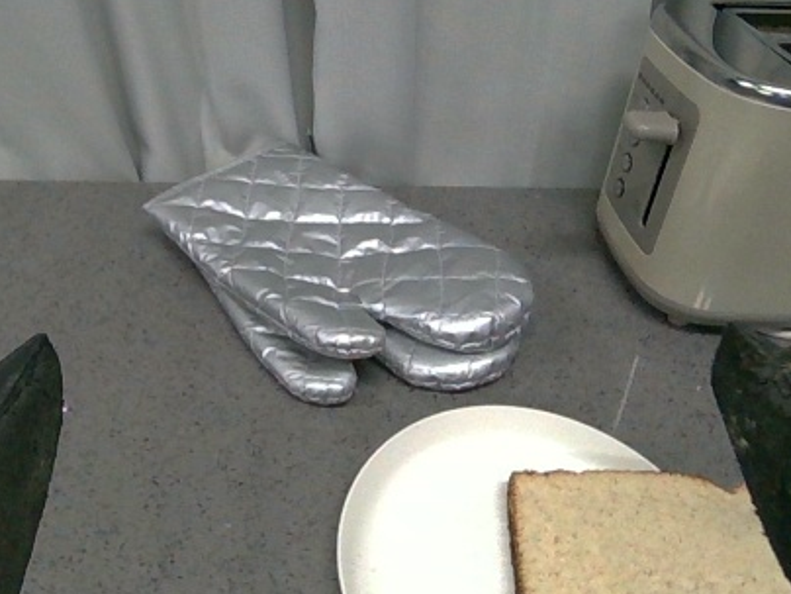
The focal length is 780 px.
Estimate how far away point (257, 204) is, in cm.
60.0
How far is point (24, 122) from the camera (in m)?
0.66
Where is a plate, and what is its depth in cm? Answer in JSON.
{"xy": [433, 542], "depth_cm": 40.0}
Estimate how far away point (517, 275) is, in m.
0.51
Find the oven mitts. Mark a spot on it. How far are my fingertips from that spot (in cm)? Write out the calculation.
Where the fingertips would meet: pixel (384, 351), depth: about 10.2 cm
Oven mitts: pixel (345, 267), depth: about 54.5 cm
Forward = object depth - fingertip depth = 54.5 - 10.2 = 44.3 cm
Right of the fingertips: about 1.8 cm
Down from the fingertips: about 2.2 cm
Distance = sqrt(forward^2 + right^2 + down^2) = sqrt(44.3^2 + 1.8^2 + 2.2^2) = 44.4 cm
